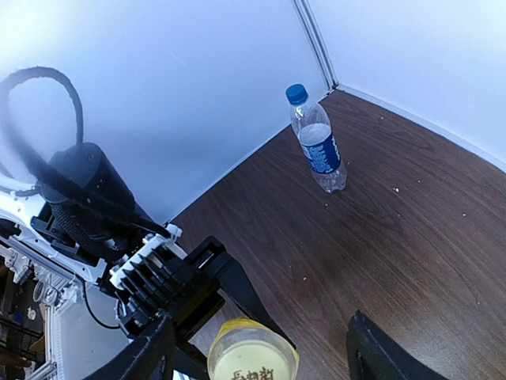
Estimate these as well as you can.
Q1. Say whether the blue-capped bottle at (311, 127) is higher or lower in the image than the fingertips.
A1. higher

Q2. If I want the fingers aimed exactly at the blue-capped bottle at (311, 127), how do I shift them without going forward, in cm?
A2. right by 8.2 and up by 1.3

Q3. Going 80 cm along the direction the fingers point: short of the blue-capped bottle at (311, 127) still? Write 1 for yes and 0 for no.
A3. 0

